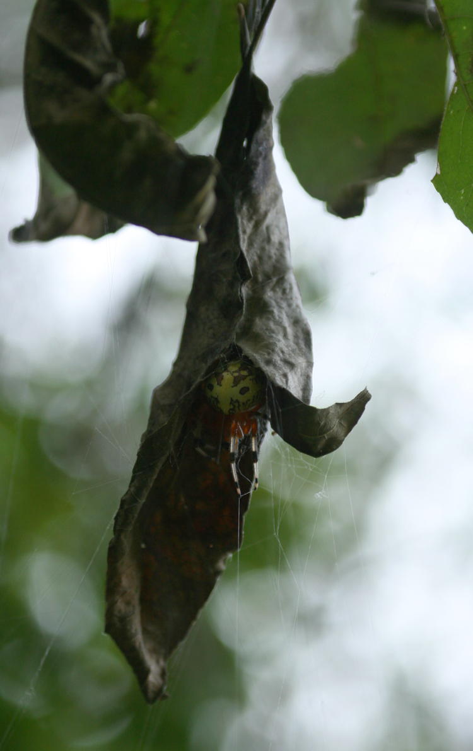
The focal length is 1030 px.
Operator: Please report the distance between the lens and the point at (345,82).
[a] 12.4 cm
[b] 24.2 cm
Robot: [b] 24.2 cm
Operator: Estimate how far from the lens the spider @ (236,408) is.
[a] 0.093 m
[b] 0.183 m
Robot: [b] 0.183 m
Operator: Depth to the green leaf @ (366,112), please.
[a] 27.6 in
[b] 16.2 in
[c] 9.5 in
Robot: [c] 9.5 in
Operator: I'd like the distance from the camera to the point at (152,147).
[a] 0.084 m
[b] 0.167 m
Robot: [b] 0.167 m
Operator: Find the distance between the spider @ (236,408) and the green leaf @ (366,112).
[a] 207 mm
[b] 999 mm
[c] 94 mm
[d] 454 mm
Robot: [c] 94 mm
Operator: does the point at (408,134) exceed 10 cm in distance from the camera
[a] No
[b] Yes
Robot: [b] Yes
